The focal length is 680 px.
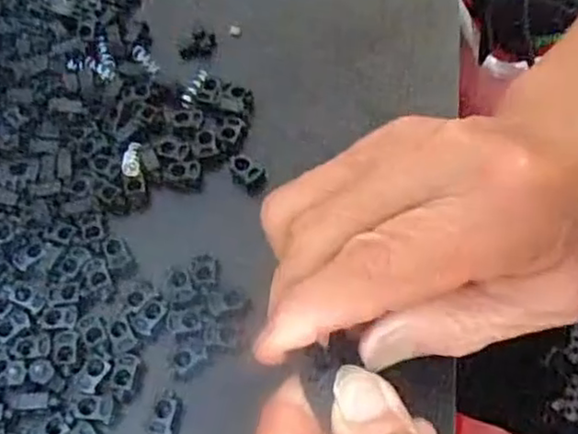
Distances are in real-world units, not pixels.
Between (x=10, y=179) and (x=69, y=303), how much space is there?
64 millimetres

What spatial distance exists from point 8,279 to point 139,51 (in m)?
0.123

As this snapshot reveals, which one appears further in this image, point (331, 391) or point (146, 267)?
point (146, 267)

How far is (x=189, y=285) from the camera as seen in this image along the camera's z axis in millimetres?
258

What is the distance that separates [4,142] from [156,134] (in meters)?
0.065

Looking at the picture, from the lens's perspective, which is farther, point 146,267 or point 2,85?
point 2,85

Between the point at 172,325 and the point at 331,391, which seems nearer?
the point at 331,391

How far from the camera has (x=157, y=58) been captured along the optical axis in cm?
31.9

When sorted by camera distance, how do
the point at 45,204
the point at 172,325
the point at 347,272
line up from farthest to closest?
the point at 45,204
the point at 172,325
the point at 347,272

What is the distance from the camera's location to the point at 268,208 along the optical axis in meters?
0.202

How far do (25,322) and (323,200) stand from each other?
133mm

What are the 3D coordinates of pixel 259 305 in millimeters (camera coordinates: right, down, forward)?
(-11, 33, 251)

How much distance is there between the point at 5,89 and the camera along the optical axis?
29.7cm

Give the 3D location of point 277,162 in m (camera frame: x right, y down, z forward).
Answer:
(-0.005, -0.023, 0.285)

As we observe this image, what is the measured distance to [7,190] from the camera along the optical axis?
0.281 metres

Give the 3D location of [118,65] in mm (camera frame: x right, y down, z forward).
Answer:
(-79, -70, 313)

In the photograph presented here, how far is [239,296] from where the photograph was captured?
0.253 meters

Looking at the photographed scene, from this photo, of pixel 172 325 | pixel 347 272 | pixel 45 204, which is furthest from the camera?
pixel 45 204

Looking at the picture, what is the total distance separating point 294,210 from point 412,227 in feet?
0.121

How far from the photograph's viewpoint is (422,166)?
0.181 metres

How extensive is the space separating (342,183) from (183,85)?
13.8 cm

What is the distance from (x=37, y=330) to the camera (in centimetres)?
25.3

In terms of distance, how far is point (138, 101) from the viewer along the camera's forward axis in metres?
0.302
